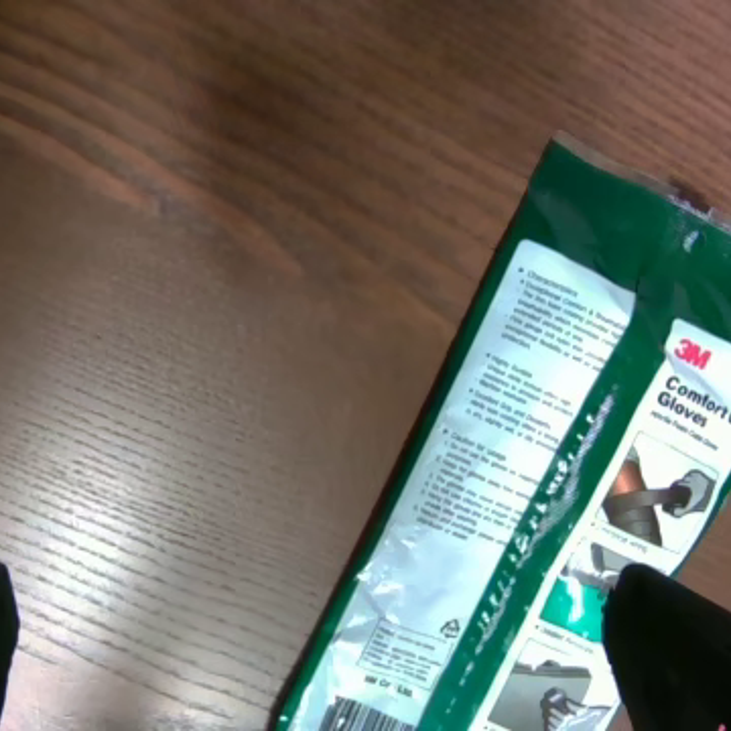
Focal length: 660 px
**Question:** From the jaws, how far left or right is the teal pack located at (x=640, y=327)? Roughly is fine.
**Answer:** 0.13 m right

**Question:** Measured only along the gripper's pointing direction, how far away from the fingertips is the teal pack located at (x=640, y=327)? Roughly is fine.
**Answer:** 0.17 m

